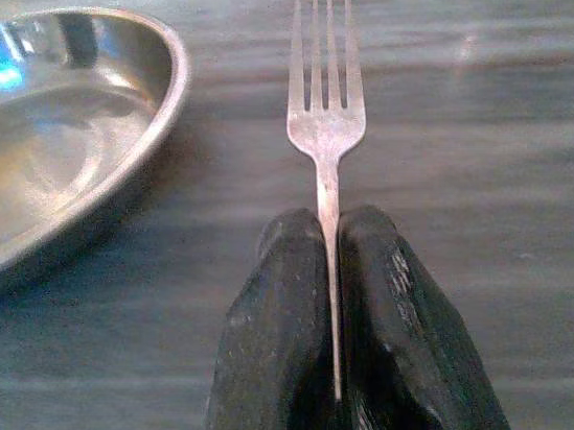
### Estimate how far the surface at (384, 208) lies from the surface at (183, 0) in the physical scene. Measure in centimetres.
20.7 cm

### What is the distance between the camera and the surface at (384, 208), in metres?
0.126 m

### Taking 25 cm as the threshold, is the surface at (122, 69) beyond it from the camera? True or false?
false

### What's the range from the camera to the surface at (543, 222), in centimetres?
11.7 cm

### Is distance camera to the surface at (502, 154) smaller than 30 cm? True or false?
true

